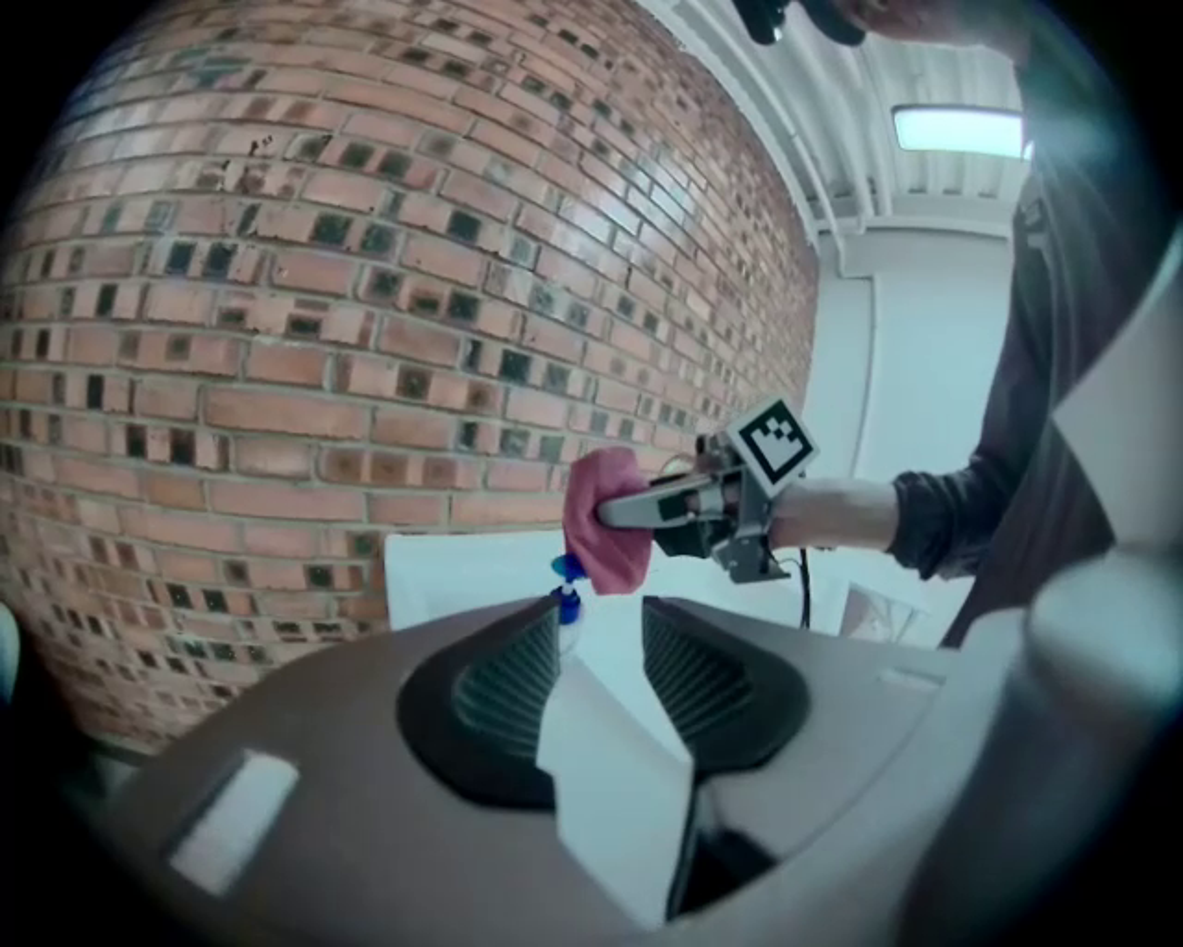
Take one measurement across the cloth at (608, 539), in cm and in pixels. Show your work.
Physical size ≈ 13.3 cm
Opposite edges: (598, 450), (615, 594)
Size in pixels = √((615 - 598)² + (594 - 450)²) = 145 px
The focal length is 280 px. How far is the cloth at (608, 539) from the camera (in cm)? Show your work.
Distance from the camera = focal length · physical size / size in pixels = 280 · 13.3 / 145 = 25.7 cm
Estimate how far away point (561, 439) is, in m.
0.51
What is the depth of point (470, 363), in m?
0.38
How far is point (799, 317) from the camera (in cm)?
119.7
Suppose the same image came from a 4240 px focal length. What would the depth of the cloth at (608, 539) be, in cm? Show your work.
Distance from the camera = focal length · physical size / size in pixels = 4240 · 13.3 / 145 = 388.9 cm
